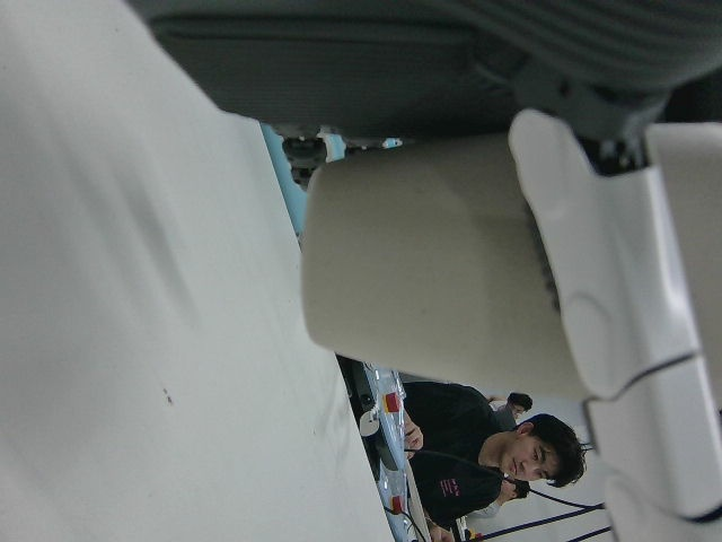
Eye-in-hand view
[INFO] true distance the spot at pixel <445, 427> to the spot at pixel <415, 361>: 1711 mm
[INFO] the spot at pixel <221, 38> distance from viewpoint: 81 mm
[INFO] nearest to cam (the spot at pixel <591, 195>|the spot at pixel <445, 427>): the spot at pixel <591, 195>
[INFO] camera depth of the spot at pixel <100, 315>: 233 mm
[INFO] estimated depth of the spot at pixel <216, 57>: 84 mm
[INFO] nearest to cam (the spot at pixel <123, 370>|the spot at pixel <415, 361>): the spot at pixel <415, 361>
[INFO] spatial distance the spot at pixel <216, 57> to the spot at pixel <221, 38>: 4 mm
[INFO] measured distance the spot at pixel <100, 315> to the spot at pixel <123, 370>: 28 mm
